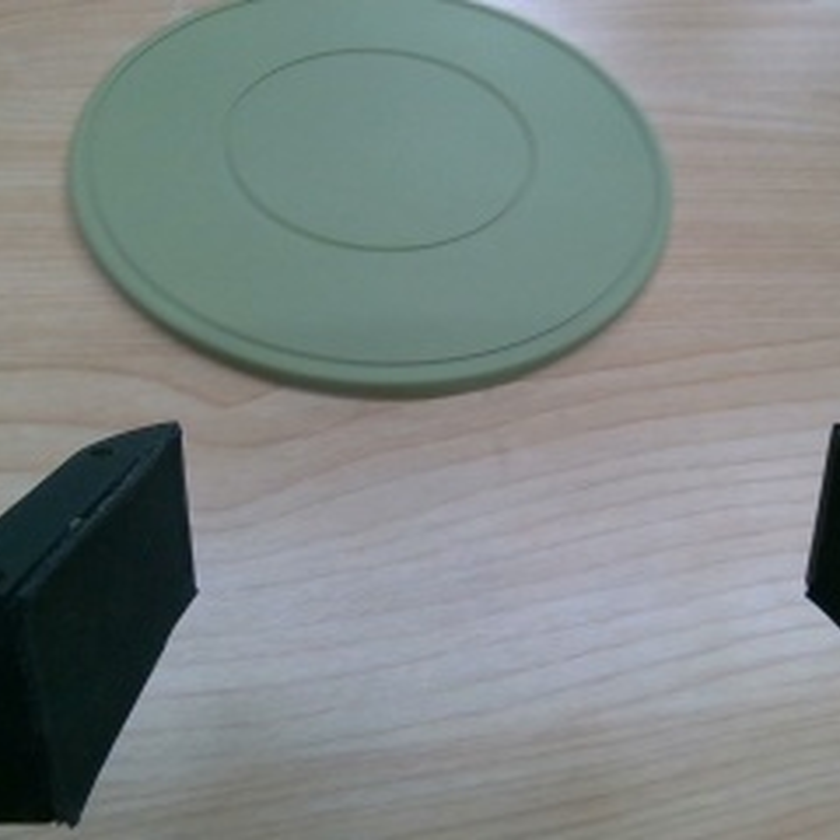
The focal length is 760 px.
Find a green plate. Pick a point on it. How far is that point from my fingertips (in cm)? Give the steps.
Where the fingertips would meet: at (499, 471), depth ~ 11.4 cm
Green plate: at (372, 190), depth ~ 19.4 cm
Forward = object depth - fingertip depth = 19.4 - 11.4 = 8.0 cm
Right of the fingertips ~ -2.5 cm
Down from the fingertips ~ -6.6 cm
Straight-line distance = sqrt(forward**2 + right**2 + down**2) = sqrt(8.0**2 + (-2.5)**2 + (-6.6)**2) = 10.7 cm
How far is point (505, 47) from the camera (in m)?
0.235
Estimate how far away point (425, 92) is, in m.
0.218
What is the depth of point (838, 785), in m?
0.132
